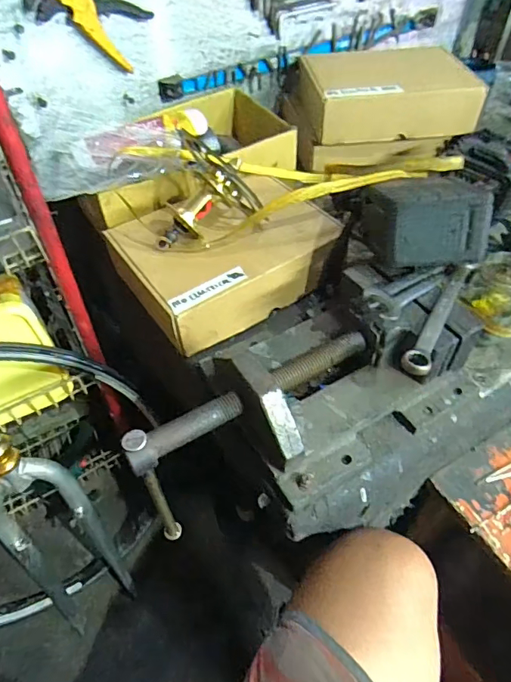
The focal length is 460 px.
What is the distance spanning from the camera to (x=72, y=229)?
0.857m

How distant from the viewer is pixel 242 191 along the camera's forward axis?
0.569m

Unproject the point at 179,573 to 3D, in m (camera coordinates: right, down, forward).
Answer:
(-0.151, 0.461, 0.910)

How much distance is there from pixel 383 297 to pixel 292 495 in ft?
0.715

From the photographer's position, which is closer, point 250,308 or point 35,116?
point 250,308

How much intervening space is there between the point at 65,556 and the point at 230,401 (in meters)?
0.698

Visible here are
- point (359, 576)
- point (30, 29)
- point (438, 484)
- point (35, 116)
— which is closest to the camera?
point (359, 576)

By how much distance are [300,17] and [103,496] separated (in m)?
1.035

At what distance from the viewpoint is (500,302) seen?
543 mm

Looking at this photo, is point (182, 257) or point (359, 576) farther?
point (182, 257)

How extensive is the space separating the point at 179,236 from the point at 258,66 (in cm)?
43.7

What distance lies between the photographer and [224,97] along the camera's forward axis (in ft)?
2.691

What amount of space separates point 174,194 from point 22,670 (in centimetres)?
86.9

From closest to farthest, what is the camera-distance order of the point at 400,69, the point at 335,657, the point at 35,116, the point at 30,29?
the point at 335,657 → the point at 30,29 → the point at 35,116 → the point at 400,69

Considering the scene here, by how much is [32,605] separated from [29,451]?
0.993ft

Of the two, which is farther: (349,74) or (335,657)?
(349,74)

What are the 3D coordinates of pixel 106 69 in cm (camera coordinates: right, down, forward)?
(-23.0, -41.8, 70.5)

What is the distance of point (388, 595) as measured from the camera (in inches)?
16.31

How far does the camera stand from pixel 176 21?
72.2 cm

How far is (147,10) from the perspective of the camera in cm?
68.6

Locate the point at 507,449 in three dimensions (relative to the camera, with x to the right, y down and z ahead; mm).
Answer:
(309, 133, 562)

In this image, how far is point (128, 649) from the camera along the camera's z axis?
83.3 centimetres

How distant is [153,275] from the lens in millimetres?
563
